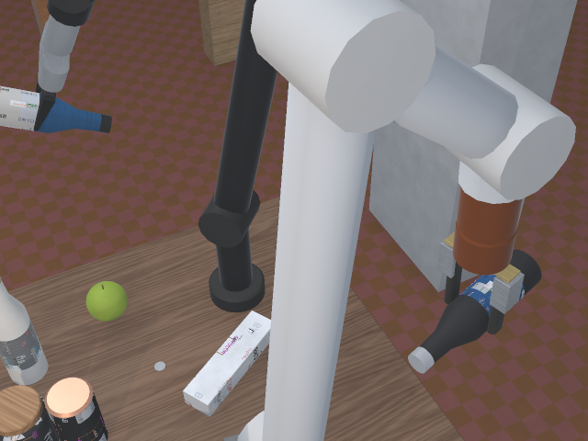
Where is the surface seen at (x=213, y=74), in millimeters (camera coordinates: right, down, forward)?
(-340, -616, 3234)

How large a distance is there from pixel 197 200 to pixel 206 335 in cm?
142.9

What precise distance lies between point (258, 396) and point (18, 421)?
353mm

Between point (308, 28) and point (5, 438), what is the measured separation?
0.772 meters

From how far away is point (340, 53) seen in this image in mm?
542

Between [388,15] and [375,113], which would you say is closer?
[388,15]

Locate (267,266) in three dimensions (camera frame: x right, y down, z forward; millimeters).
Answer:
(-48, 84, 1389)

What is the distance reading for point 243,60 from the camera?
0.966 m

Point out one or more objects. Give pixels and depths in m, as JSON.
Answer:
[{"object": "bottle", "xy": [59, 118], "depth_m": 1.194}]

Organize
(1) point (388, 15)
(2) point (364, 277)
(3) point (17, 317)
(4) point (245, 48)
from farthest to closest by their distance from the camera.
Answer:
(2) point (364, 277) → (3) point (17, 317) → (4) point (245, 48) → (1) point (388, 15)

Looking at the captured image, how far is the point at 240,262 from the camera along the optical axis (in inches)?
49.37

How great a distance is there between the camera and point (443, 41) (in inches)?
74.22

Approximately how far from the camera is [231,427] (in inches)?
45.45

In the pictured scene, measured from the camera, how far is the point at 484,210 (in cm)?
85.9

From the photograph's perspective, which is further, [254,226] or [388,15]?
[254,226]

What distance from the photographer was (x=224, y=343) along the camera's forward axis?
4.022ft

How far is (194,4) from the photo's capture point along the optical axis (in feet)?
12.050

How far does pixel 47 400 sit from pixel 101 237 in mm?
1539
